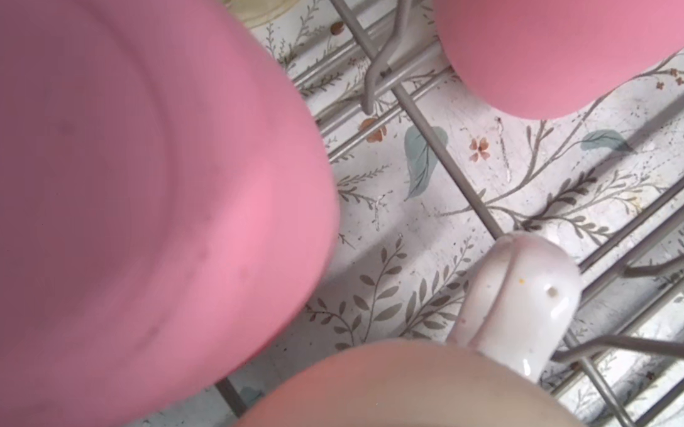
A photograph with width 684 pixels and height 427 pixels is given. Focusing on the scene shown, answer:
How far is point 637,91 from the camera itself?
0.190 meters

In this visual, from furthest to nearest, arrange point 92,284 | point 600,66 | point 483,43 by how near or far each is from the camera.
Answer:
1. point 483,43
2. point 600,66
3. point 92,284

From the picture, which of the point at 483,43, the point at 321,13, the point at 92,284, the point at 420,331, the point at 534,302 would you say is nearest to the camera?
the point at 92,284

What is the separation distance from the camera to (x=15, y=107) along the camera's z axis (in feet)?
0.162

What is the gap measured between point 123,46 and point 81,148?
11 millimetres

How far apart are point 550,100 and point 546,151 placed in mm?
61

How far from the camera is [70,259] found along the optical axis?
0.048 metres

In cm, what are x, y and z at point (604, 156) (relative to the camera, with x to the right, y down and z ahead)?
(12.5, -2.5, 18.7)

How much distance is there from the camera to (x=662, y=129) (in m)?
0.187

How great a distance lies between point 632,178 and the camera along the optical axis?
184 mm

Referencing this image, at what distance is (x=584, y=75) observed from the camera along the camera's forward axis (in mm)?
116

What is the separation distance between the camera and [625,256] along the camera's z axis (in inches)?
7.01

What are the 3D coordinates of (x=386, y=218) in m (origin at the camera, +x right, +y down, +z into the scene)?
(0.021, 0.003, 0.190)

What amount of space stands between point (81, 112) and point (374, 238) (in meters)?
0.147

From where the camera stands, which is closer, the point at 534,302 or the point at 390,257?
the point at 534,302

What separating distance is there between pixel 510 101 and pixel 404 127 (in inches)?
2.35

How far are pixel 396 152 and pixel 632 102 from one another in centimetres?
11.7

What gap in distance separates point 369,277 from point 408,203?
0.118 feet

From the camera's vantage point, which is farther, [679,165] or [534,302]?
[679,165]

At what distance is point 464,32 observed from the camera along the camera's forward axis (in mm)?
137

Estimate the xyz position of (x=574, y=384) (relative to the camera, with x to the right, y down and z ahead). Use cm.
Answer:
(10.4, 7.2, 17.1)

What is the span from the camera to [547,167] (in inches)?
7.39

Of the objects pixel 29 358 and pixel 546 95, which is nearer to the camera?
pixel 29 358
